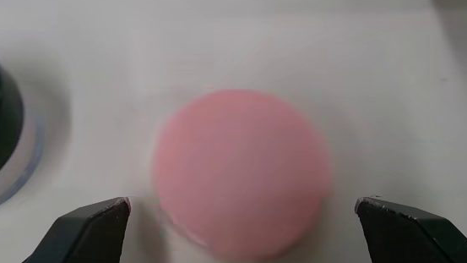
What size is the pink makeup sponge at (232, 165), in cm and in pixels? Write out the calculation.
Actual span: about 5.1 cm
Endpoints: (179, 112), (302, 234)
Span in the image = sqrt((302 - 179)^2 + (234 - 112)^2) = 173 px
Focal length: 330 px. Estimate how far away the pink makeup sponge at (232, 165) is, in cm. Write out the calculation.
Depth = focal length * actual span / span in the image = 330 * 5.1 / 173 = 9.7 cm
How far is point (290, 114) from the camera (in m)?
0.10
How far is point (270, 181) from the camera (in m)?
0.09
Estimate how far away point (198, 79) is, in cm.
11.9
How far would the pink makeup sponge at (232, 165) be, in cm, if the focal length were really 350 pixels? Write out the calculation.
Depth = focal length * actual span / span in the image = 350 * 5.1 / 173 = 10.3 cm
